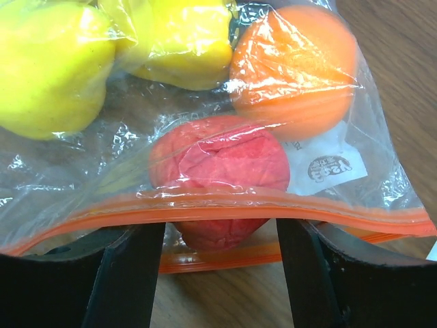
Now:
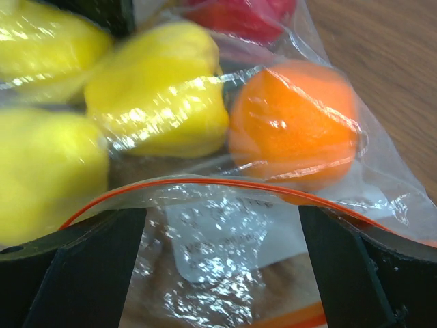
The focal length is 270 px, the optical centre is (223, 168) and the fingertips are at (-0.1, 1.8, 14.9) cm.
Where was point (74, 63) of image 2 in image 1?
out of view
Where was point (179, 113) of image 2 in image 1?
[186, 39]
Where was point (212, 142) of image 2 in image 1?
[213, 75]
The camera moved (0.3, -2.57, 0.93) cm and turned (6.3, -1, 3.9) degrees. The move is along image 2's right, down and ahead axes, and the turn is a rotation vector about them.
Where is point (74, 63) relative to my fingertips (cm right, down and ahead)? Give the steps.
Match in image 1: out of view, so can't triangulate
Depth by eye ≈ 14.8 cm
Right of the camera ≈ -8.4 cm
Down from the camera ≈ -5.8 cm
Offset = (right, down, depth) − fingertips = (-8.4, -5.8, 14.8) − (-0.1, 1.8, 14.9) = (-8.3, -7.6, -0.1) cm
Between the fingers? no
